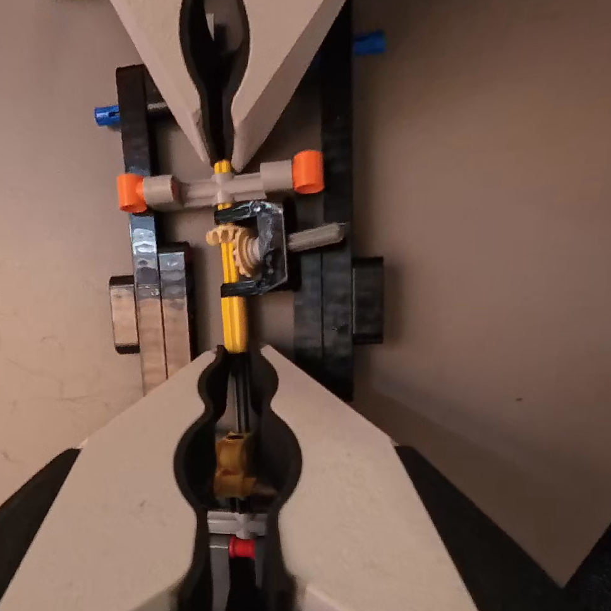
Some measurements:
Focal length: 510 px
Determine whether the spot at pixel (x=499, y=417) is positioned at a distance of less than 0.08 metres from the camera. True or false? False.
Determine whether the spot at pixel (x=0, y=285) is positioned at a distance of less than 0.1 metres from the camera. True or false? False.
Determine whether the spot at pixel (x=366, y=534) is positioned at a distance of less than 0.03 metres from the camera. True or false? False.
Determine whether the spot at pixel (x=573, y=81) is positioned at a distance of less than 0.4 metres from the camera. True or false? True.
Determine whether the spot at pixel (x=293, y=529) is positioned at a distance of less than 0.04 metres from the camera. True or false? False.
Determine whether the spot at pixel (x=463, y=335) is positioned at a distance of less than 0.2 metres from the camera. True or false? True.
